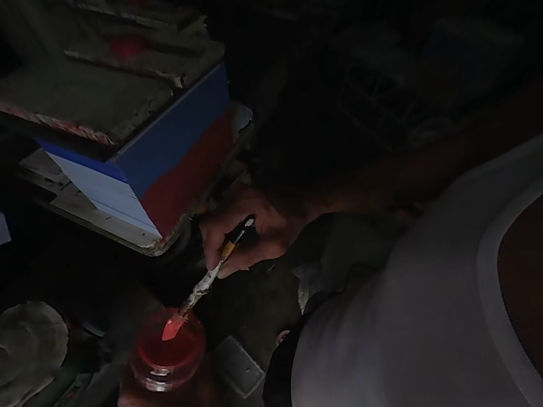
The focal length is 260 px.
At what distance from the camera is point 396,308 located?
0.244m

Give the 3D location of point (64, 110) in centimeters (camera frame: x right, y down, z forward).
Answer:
(-31.5, -14.2, 39.7)

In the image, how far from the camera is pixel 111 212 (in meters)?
0.648

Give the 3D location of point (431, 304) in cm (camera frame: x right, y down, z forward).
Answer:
(12.4, 7.9, 20.3)

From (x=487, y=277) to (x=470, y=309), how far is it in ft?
0.080

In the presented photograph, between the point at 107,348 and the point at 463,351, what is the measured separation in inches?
26.23

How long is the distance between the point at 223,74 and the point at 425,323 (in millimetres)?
635

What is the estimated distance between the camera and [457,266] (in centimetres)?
19.1

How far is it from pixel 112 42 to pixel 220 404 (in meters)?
1.350

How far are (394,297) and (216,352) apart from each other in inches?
49.04

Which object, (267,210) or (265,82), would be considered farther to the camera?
(265,82)

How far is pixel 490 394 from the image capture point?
0.144 meters

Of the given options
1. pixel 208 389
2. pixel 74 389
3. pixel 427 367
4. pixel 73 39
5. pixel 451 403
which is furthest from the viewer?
pixel 208 389

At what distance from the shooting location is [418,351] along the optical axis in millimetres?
201

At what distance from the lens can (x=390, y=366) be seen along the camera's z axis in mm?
230

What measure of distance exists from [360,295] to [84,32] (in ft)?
3.173

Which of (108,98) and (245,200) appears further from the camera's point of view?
(108,98)

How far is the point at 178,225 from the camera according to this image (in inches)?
26.55

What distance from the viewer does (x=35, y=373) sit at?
1.485 ft

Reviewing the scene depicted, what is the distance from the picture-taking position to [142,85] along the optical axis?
1.434ft

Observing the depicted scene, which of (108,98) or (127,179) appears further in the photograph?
(127,179)

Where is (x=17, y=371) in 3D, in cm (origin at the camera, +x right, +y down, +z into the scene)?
(-43.8, 29.1, 44.9)

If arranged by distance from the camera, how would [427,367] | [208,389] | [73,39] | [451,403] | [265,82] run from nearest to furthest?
[451,403]
[427,367]
[73,39]
[265,82]
[208,389]
